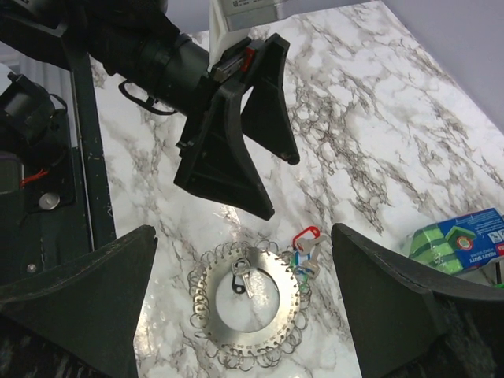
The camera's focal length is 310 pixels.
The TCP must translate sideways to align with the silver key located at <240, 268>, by 0.012 meters left.
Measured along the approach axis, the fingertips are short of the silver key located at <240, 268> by 0.117 meters.
